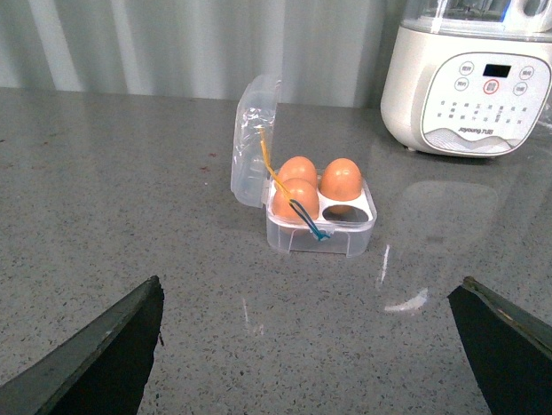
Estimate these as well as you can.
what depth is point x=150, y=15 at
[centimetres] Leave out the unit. 68.0
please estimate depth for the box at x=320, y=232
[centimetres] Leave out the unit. 30.3
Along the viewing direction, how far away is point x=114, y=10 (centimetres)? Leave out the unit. 67.6
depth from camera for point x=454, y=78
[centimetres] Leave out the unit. 45.1
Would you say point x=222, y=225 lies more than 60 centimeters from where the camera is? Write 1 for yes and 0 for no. 0
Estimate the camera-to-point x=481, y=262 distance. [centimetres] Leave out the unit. 32.5
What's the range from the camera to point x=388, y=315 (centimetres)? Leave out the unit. 26.5
